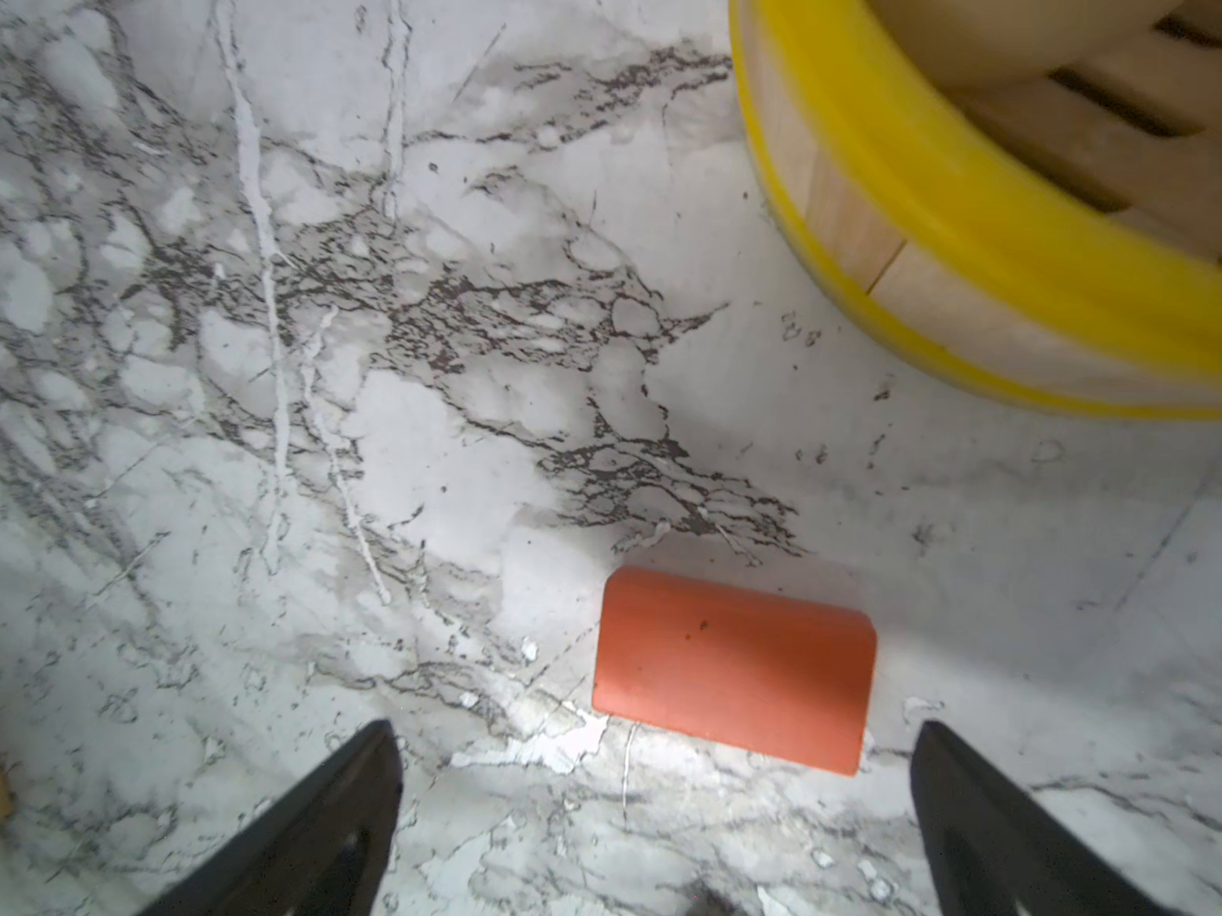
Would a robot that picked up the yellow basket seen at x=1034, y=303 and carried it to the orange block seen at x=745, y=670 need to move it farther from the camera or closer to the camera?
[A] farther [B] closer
A
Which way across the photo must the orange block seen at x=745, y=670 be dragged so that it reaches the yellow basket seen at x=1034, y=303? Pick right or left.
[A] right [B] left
A
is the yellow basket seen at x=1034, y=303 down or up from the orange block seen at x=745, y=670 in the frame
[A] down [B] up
B
